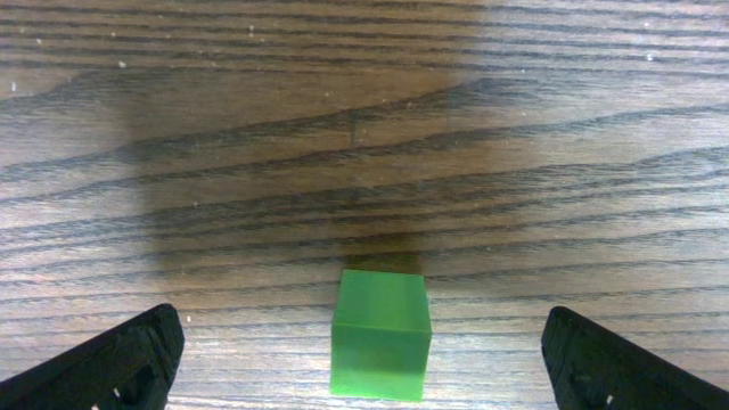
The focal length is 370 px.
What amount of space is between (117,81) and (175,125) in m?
0.018

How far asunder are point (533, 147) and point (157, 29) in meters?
0.103

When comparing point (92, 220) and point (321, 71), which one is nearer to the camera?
point (321, 71)

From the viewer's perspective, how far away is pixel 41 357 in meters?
0.144

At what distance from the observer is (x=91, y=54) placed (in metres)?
0.098

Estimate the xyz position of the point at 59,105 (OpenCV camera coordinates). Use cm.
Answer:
(-8.5, -2.9, 10.4)

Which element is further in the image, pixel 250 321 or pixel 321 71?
pixel 250 321

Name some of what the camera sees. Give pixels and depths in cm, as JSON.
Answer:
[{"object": "wooden table", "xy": [365, 137], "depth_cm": 10.2}, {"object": "green cube", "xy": [382, 334], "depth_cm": 9.5}]

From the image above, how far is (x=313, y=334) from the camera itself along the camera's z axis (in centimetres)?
13.1

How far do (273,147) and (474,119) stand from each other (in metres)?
0.055

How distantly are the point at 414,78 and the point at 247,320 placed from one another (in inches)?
3.81

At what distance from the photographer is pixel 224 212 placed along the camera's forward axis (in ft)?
0.375

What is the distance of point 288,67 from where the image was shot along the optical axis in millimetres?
97

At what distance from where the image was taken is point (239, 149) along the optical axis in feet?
0.348

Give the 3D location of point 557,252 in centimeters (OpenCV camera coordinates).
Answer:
(5.9, 1.3, 11.2)

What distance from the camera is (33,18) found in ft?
0.314

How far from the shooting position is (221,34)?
9.5 cm
